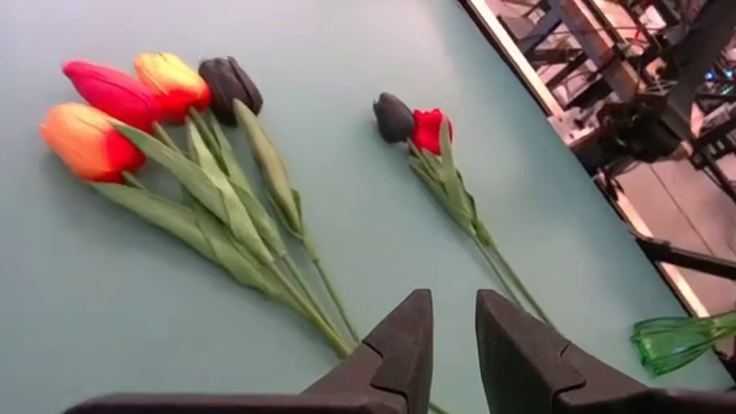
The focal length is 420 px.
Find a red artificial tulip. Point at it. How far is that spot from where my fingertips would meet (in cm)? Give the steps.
Where the fingertips would meet: pixel (458, 311), depth ≈ 11.0 cm
Red artificial tulip: pixel (111, 90), depth ≈ 22.3 cm
Forward = object depth − fingertip depth = 22.3 − 11.0 = 11.3 cm
Right of the fingertips ≈ -17.5 cm
Down from the fingertips ≈ -9.8 cm
Straight-line distance = √(forward² + right² + down²) = √(11.3² + (-17.5)² + (-9.8)²) = 23.0 cm
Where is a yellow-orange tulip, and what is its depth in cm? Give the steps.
Location: (97, 151)
Opposite edges: (65, 164), (111, 124)
Size in pixels = √((111 − 65)² + (164 − 124)²) = 61 px
True size ≈ 3.0 cm
Distance = focal length × true size / size in pixels = 420 × 3.0 / 61 = 20.7 cm
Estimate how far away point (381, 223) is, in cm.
34.3
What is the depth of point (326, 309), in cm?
27.7
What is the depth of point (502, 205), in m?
0.467
